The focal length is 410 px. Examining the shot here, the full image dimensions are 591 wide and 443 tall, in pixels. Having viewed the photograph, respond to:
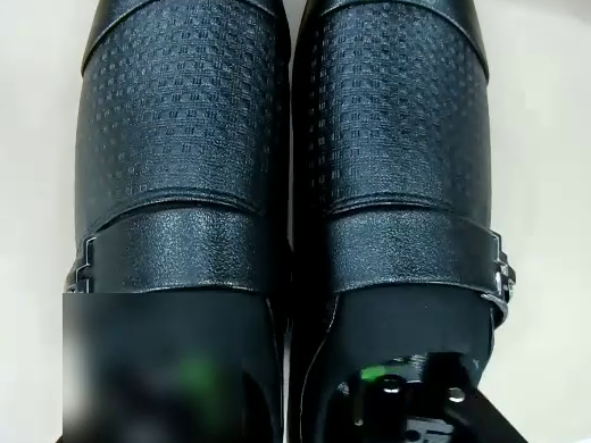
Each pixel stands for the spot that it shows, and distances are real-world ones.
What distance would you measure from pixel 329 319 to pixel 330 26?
0.307 ft

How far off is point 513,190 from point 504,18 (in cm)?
9.1

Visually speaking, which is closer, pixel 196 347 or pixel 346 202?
pixel 196 347

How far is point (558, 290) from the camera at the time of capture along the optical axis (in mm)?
219

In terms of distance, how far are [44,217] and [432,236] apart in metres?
0.180

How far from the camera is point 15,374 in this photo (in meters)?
0.204

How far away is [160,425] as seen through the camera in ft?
0.261

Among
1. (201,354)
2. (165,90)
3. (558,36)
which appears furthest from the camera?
(558,36)

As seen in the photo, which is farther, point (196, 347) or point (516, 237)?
point (516, 237)

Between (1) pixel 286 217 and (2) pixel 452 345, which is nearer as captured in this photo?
(2) pixel 452 345

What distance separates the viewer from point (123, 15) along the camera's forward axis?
118mm

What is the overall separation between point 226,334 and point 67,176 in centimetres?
13.3

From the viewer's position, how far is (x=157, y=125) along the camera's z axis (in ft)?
0.369

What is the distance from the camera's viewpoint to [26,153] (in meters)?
0.173

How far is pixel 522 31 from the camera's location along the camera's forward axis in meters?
0.178

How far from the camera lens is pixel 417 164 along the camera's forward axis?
0.118 meters

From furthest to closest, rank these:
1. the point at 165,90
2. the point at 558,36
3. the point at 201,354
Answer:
the point at 558,36 > the point at 165,90 > the point at 201,354

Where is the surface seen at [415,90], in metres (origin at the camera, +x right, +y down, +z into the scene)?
(0.038, -0.041, 0.122)

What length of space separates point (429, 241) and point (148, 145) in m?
0.085

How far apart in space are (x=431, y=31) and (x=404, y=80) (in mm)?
25

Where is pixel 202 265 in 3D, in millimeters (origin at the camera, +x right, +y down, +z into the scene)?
(-24, 11, 104)

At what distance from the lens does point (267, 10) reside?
127 millimetres

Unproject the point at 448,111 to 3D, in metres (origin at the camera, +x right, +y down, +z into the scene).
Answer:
(0.050, -0.036, 0.125)
